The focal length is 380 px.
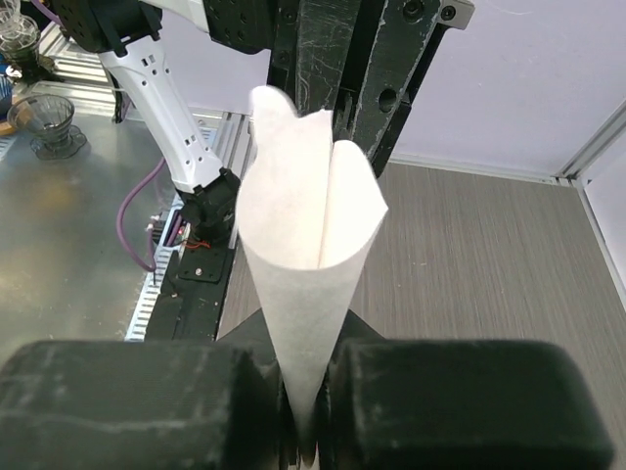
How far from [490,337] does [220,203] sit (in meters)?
0.48

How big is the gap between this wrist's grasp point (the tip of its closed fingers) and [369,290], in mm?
513

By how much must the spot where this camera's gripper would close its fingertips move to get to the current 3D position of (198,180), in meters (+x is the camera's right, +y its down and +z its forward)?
(-0.158, -0.093, 0.380)

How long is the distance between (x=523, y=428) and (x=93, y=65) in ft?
3.56

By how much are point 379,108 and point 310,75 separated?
0.03 metres

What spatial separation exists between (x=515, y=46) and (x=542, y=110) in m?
0.17

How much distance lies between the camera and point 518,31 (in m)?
0.65

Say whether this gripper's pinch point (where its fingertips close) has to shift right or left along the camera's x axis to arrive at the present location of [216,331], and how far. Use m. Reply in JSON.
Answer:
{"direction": "left", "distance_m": 0.146}

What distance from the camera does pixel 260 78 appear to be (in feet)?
2.53

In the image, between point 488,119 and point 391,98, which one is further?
point 488,119

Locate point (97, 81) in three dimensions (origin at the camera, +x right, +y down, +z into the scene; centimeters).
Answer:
(-49.1, -34.5, 85.8)

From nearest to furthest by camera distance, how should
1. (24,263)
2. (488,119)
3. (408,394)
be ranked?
1. (408,394)
2. (24,263)
3. (488,119)

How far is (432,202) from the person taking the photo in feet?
2.53

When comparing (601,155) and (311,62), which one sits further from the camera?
(601,155)

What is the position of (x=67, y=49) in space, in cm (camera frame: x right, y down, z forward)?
(-58.8, -44.1, 90.3)

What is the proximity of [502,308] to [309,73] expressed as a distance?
631mm

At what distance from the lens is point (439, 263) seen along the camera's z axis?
0.69 meters

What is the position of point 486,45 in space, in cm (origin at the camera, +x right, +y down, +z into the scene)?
(30.4, -33.3, 66.9)

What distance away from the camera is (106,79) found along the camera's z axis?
0.86 metres

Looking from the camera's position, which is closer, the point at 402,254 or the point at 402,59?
the point at 402,59

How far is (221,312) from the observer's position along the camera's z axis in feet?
1.97

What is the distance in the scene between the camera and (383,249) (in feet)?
2.29

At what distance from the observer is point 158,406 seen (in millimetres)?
31

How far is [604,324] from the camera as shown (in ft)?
2.16

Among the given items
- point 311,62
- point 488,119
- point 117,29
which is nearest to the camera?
point 311,62

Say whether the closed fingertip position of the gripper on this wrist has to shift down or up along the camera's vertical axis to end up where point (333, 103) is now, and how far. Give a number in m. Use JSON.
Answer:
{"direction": "up", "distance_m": 0.070}

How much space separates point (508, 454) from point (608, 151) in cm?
99.5
